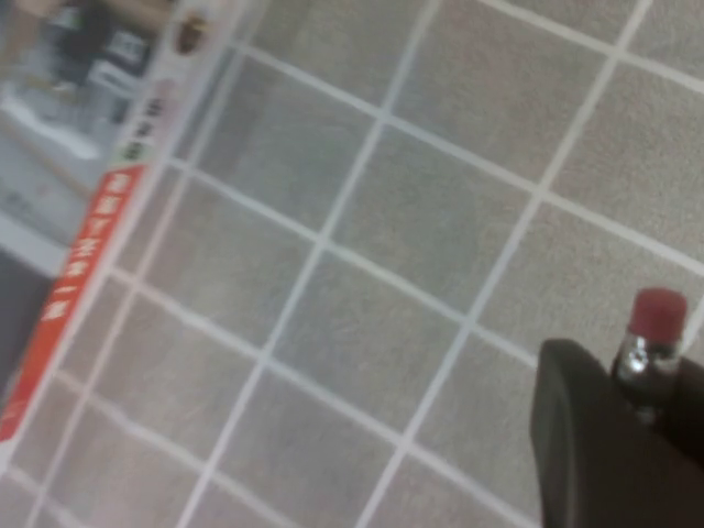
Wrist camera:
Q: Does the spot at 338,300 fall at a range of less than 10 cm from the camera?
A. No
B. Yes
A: A.
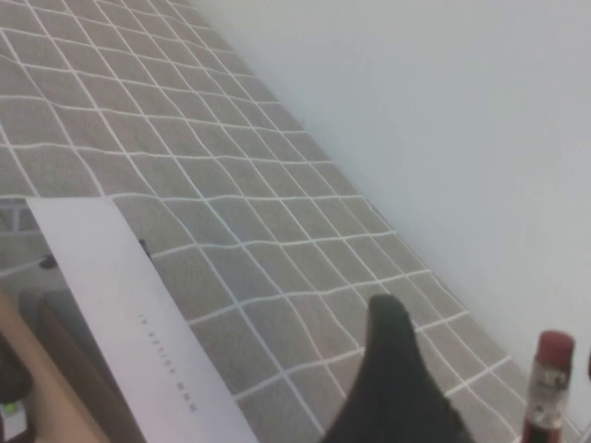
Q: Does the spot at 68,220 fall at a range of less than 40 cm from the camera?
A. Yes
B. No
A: A.
